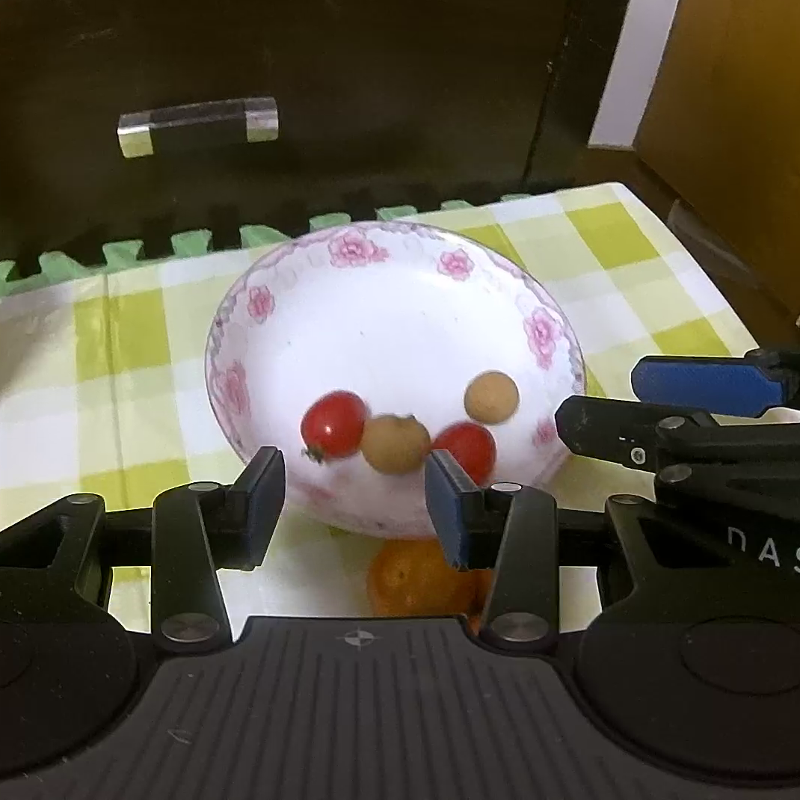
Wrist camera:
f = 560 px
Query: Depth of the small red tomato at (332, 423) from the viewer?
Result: around 24.3 cm
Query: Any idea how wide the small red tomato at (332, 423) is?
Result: around 2.9 cm
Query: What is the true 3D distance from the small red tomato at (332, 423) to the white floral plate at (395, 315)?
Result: around 9.2 cm
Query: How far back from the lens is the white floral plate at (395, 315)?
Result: around 31.3 cm
